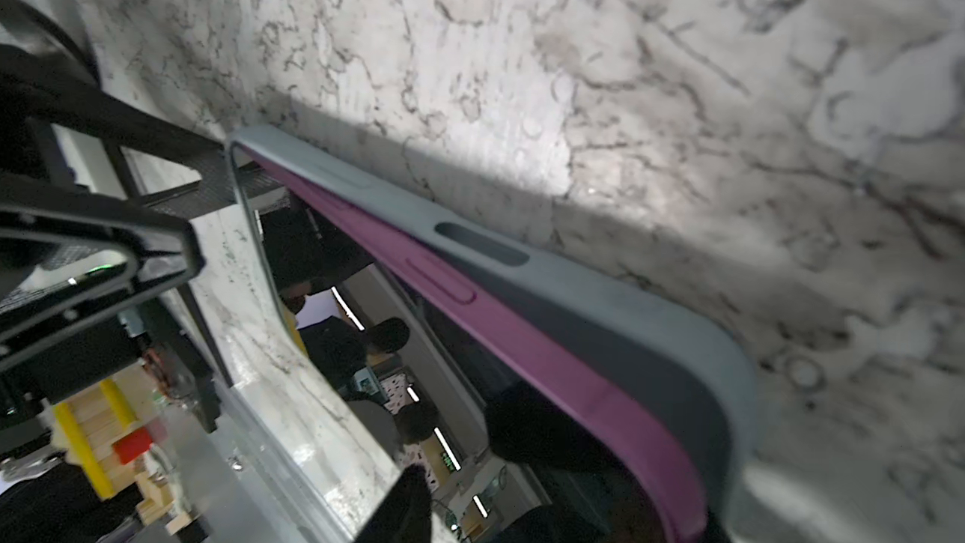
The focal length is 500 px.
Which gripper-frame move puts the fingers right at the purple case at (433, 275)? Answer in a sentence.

Move the gripper 18 mm to the left, 40 mm up and 10 mm forward.

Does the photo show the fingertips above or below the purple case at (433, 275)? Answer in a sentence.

In the photo, the fingertips are below the purple case at (433, 275).

